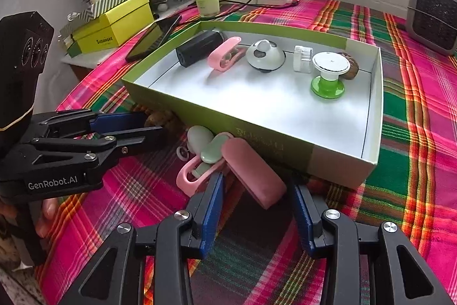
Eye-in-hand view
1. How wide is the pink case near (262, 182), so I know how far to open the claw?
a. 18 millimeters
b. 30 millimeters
a
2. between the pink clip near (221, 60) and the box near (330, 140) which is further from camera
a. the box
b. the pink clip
b
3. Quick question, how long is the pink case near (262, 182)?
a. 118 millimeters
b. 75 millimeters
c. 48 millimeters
c
